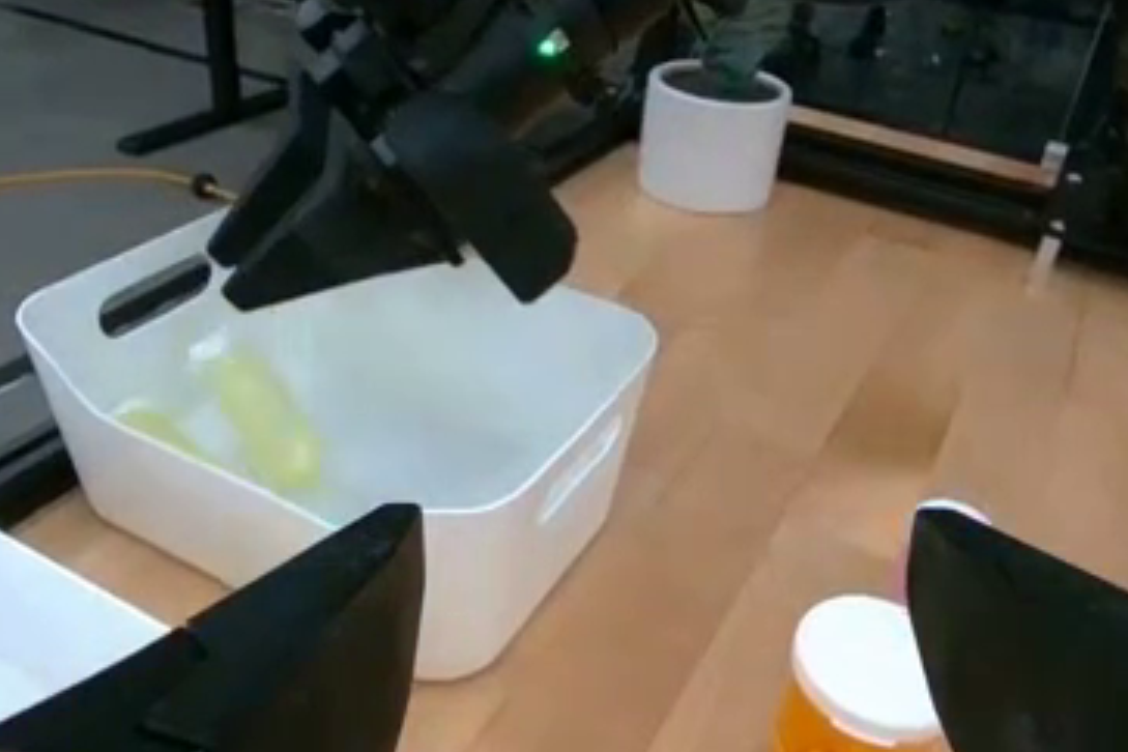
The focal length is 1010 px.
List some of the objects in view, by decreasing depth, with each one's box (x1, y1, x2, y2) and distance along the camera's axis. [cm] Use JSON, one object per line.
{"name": "white plant pot", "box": [640, 59, 792, 214], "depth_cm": 63.7}
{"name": "white plastic bin", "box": [19, 214, 656, 681], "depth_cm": 42.2}
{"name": "yellow translucent bottle", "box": [190, 332, 323, 494], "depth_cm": 40.4}
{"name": "yellow translucent bottle", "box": [112, 398, 214, 463], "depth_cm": 38.4}
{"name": "white bottle cap", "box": [792, 597, 942, 746], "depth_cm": 25.9}

